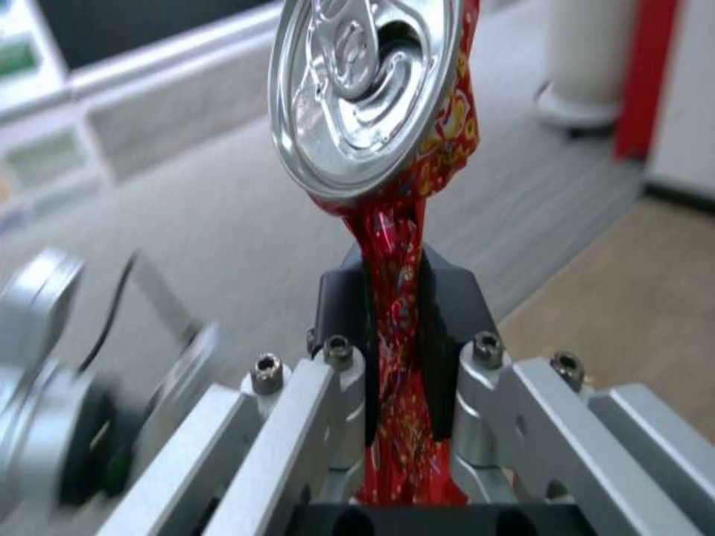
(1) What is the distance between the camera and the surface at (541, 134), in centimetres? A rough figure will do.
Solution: 141 cm
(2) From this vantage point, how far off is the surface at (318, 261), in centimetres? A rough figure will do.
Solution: 115 cm
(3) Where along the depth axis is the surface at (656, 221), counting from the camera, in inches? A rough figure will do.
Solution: 37 in
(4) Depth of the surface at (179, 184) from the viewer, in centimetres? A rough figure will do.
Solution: 188 cm
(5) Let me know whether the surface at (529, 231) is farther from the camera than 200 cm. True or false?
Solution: false
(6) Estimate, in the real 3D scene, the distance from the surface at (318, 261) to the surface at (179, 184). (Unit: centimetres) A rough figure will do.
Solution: 113 cm
